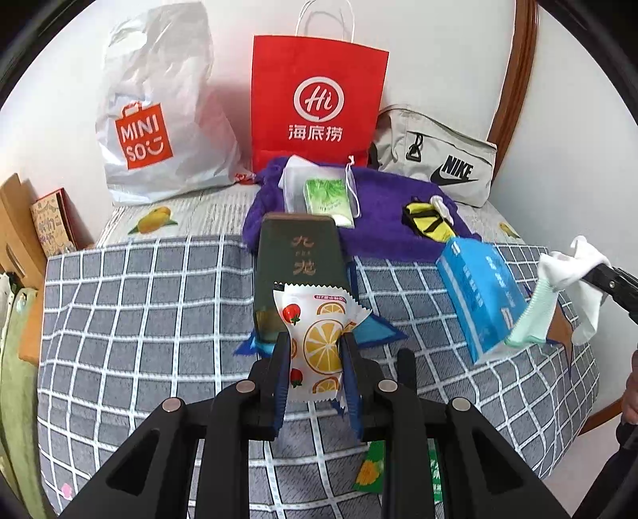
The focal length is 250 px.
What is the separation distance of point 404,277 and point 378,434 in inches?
10.09

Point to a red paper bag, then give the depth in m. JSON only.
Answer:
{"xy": [314, 104], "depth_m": 0.338}

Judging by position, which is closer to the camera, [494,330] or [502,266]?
[494,330]

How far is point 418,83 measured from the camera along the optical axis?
1.372 ft

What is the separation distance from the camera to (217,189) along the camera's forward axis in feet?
1.274

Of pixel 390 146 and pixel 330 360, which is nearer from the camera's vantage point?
pixel 330 360

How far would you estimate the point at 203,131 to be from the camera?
280 millimetres

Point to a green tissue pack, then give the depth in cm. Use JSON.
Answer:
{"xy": [328, 197], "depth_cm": 30.9}

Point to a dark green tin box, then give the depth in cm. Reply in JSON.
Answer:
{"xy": [299, 263], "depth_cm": 20.7}

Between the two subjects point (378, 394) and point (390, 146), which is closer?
point (378, 394)

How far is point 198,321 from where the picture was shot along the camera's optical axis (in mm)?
219

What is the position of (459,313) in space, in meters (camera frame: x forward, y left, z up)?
(0.261, -0.178, -0.044)

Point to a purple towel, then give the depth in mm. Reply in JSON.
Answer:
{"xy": [382, 211], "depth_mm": 390}

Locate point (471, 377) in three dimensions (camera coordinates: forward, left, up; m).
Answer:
(0.210, -0.170, -0.108)

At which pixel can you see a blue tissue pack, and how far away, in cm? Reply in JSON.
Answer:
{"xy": [478, 295], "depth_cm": 22.6}

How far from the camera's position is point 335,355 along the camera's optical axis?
11.1 centimetres

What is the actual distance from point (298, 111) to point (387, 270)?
0.300m

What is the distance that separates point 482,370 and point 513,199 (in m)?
0.655

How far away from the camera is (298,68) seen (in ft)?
0.937

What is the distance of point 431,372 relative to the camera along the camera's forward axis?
21.4 centimetres

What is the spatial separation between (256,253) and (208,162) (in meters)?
0.193

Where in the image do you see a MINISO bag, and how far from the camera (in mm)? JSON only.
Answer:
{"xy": [159, 116], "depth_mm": 223}

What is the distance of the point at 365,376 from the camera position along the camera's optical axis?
8.5 cm
